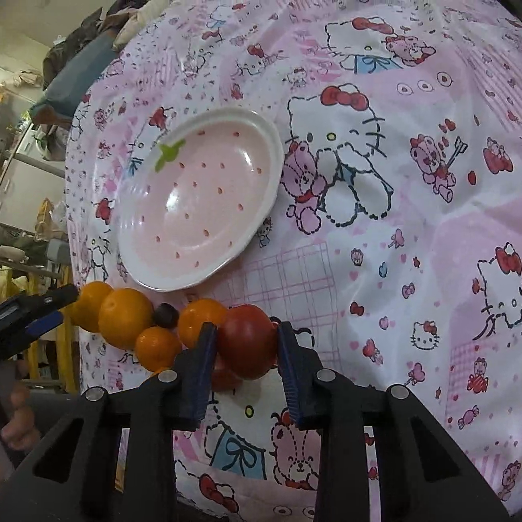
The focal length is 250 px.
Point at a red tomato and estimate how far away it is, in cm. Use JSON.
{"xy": [249, 341], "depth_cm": 10.8}
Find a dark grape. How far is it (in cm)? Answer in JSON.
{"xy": [165, 314], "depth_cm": 21.6}
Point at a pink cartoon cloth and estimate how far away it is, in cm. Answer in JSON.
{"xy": [417, 241], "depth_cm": 12.9}
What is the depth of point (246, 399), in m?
0.164
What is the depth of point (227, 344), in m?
0.112
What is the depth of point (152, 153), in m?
0.265
